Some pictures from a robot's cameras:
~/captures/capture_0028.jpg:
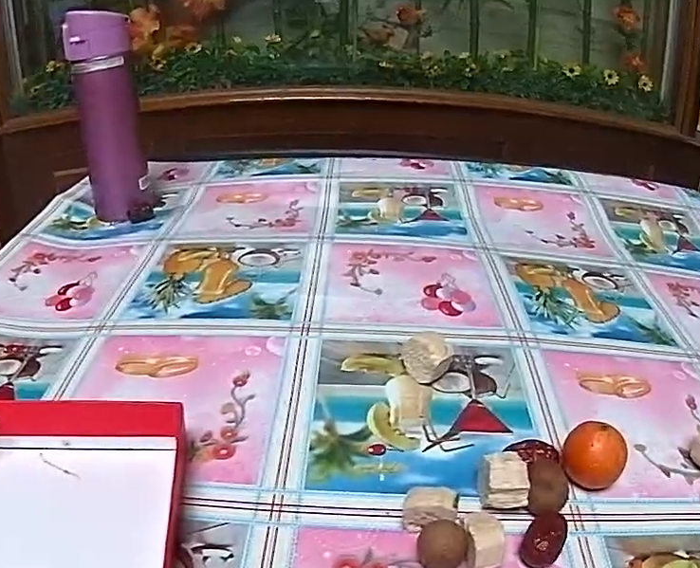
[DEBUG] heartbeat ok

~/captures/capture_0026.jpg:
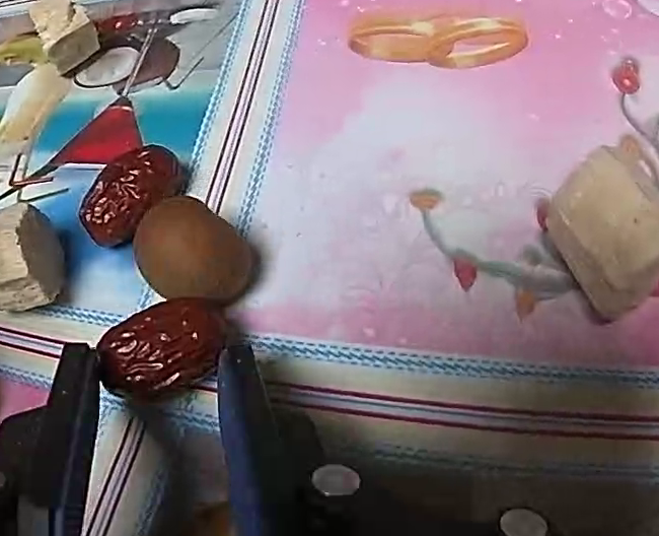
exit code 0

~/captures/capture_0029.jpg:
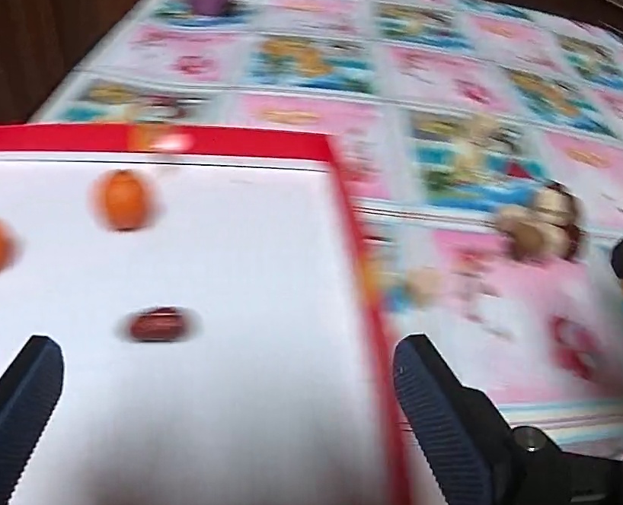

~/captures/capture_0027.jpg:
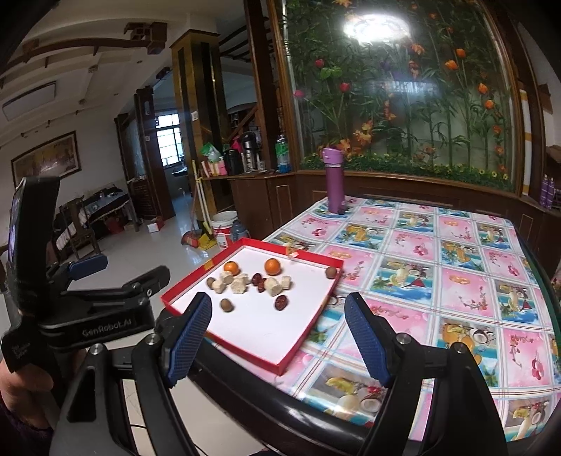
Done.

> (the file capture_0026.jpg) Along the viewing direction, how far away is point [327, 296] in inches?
approx. 5.5 inches
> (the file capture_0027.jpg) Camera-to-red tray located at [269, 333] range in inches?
approx. 11.8 inches
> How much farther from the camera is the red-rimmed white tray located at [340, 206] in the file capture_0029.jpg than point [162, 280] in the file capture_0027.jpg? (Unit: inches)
4.7 inches
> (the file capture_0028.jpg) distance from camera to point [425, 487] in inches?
approx. 9.4 inches
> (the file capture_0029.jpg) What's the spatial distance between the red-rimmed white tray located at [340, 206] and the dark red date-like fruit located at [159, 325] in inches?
approx. 5.2 inches
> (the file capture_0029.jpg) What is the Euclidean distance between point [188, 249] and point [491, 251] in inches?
approx. 7.5 inches
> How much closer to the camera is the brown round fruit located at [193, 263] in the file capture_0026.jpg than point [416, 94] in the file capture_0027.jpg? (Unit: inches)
32.9 inches
